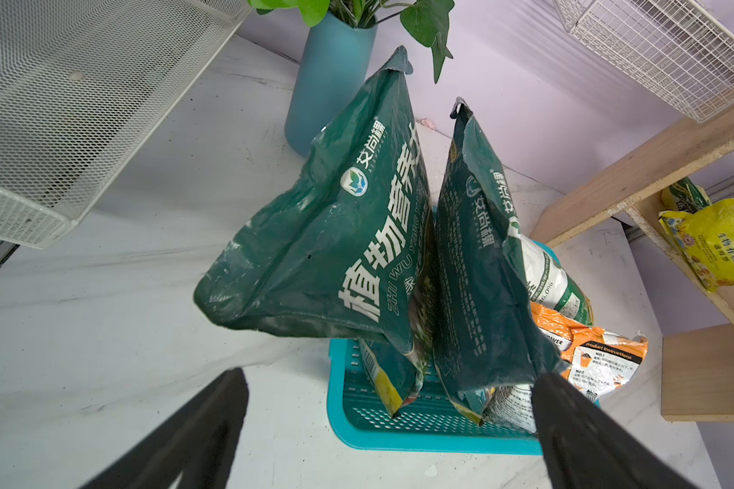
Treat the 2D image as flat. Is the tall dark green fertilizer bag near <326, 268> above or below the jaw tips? Above.
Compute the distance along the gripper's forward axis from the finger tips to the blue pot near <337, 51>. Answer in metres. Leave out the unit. 0.333
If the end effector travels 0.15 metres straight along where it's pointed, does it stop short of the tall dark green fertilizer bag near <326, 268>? Nope.
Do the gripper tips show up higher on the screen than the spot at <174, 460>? Yep.
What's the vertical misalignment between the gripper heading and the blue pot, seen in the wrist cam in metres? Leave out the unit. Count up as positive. +0.094
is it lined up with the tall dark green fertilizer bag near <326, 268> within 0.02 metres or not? Nope.
